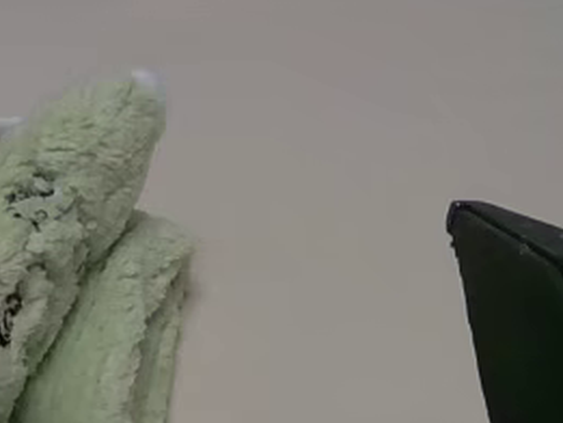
Question: how far between the surface at (486, 26) and the surface at (93, 206)
In centimetres, please. Roughly is fine.
Answer: approximately 27 cm

Question: So which is further, the surface at (486, 26) or the surface at (14, 298)?
Answer: the surface at (486, 26)

Question: How far is the surface at (283, 320) from me, looking through this camera in centimetres? Roughly is fine.
Answer: approximately 24 cm

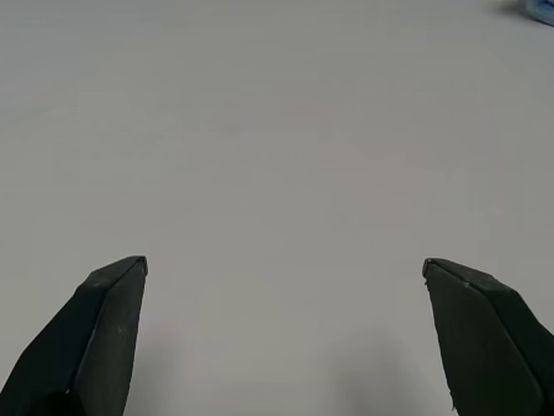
Question: how far between the surface at (362, 191) and the surface at (544, 269)
In centimetres, please. Roughly is fine.
Answer: approximately 9 cm

Question: So which is further, the surface at (49, 19) or the surface at (62, 198)?
Answer: the surface at (49, 19)

Question: How far is the surface at (362, 191) from me, looking through this camera in centimetres? Roughly is fine.
Answer: approximately 26 cm

